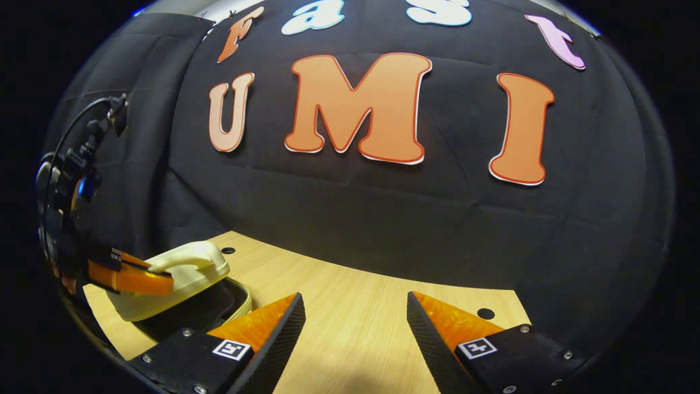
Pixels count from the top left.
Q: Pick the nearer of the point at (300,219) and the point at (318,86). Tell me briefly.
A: Pretty sure it's the point at (318,86).
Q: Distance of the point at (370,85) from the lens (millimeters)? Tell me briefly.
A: It's 430 mm away.
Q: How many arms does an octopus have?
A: Eight arms
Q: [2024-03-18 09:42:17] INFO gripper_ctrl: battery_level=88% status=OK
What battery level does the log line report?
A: 88%
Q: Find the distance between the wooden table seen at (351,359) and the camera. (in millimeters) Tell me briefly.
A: 299 mm from the camera.
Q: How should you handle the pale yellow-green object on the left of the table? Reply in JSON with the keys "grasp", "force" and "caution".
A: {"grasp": "close the fingers around the raised handle-like part", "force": "gentle but firm", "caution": "avoid hitting the other device with the orange tip"}
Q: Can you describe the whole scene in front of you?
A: Your two gripper fingers reach in from the bottom of a fisheye view, over a light wooden table. On the left, another black device with an orange tip is at a pale yellow-green object with a raised handle-like part, which is over a dark container. Behind the table hangs a black cloth decorated with colorful letters.
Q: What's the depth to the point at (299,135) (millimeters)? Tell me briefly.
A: It's 522 mm away.
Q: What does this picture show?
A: It shows a wide-angle view past your gripper's two orange and black fingers to a light wooden table, with a pale yellow-green item on the left and large cut-out letters on a black cloth behind.
